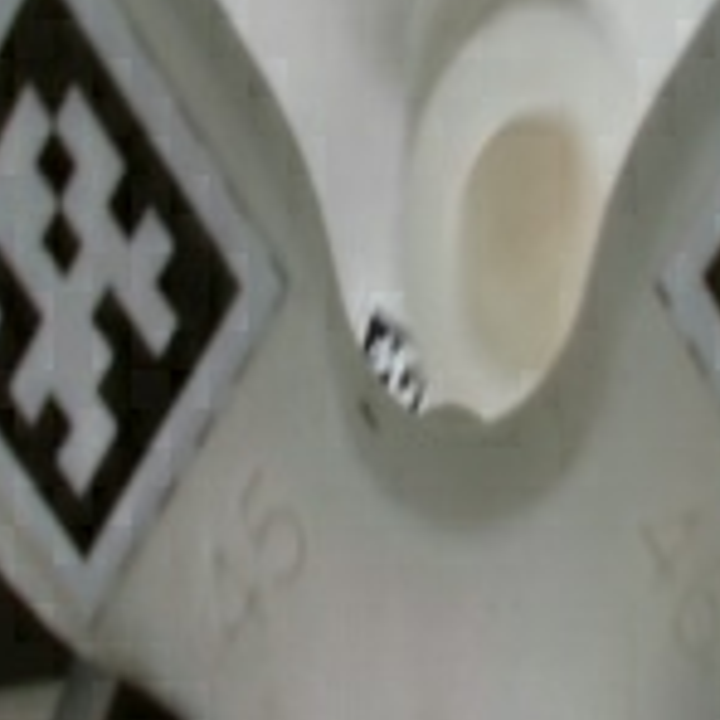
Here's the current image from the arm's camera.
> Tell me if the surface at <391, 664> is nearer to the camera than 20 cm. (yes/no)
Yes.
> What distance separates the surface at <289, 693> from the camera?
The range from the camera to the surface at <289, 693> is 7.2 cm.
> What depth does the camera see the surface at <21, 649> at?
The surface at <21, 649> has a depth from the camera of 26.3 cm.
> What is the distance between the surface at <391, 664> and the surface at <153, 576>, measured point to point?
The straight-line distance between the surface at <391, 664> and the surface at <153, 576> is 2.1 cm.
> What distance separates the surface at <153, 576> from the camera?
Along the camera's viewing axis, the surface at <153, 576> is 7.0 cm out.
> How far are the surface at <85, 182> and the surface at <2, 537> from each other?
From the surface at <85, 182> to the surface at <2, 537> it is 2.0 cm.
